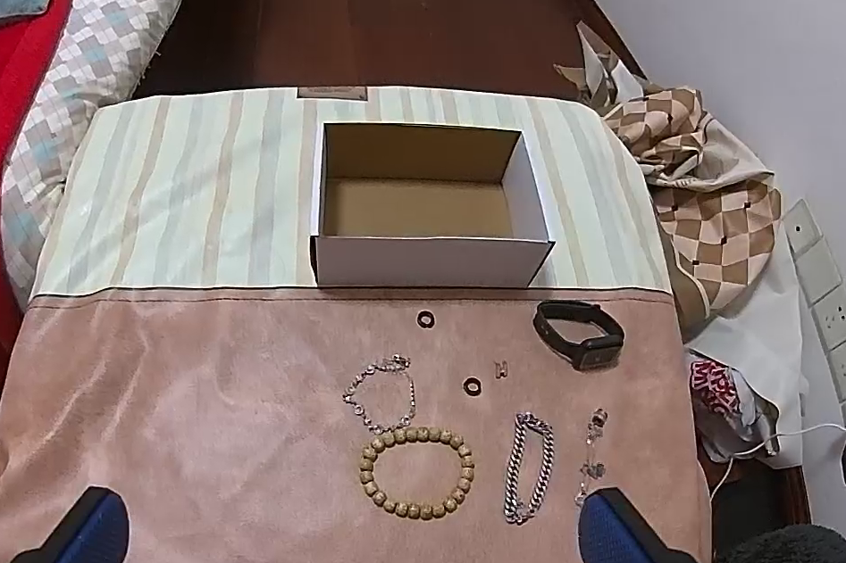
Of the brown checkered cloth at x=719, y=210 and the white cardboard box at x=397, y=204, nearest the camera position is the white cardboard box.
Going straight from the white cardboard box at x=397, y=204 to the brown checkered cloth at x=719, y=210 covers 65.4 cm.
